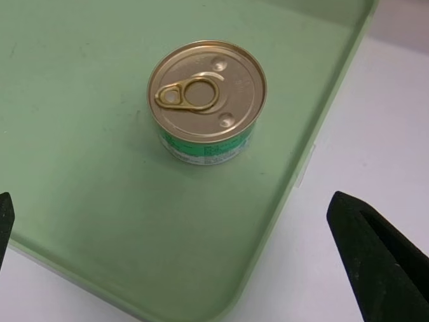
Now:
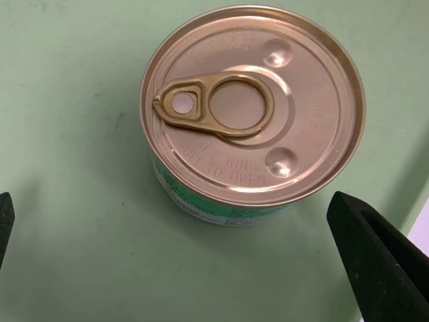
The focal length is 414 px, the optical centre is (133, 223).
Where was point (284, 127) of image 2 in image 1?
[225, 101]
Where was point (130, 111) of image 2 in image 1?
[143, 108]
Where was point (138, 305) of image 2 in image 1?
[160, 217]
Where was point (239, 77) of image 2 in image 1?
[199, 79]
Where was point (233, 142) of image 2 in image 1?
[199, 112]
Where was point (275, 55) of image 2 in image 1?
[218, 64]
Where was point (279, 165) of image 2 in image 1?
[225, 121]
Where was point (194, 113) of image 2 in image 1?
[177, 101]
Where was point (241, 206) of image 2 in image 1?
[207, 144]
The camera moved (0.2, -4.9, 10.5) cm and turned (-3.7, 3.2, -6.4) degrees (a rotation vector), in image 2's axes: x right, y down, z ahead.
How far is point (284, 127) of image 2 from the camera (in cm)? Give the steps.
Same point in image 1: (225, 101)
Lens distortion: small
Without the rotation = (225, 101) rotated by (3.7, -3.2, 6.4) degrees = (217, 83)
Parallax in x = 217 - 284 = -67 px
Pixels from centre = 217 - 133 = 84 px
Depth = (focal length * move right - pixels from centre * move ahead) / parallax = (414 * 0.2 - 84 * 10.5) / (-67) = (82.8 - 882) / (-67) = -799.2 / (-67) = 11.9 cm
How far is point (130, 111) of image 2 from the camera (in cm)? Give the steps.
Same point in image 1: (143, 108)
Lens distortion: small
Without the rotation = (143, 108) rotated by (3.7, -3.2, 6.4) degrees = (134, 79)
Parallax in y = 79 - 111 = -32 px
Pixels from centre = 79 - 223 = -144 px
Depth = (focal length * move down - pixels from centre * move ahead) / parallax = (414 * (-4.9) - (-144) * 10.5) / (-32) = (-2028.6 - (-1512)) / (-32) = -516.6 / (-32) = 16.1 cm
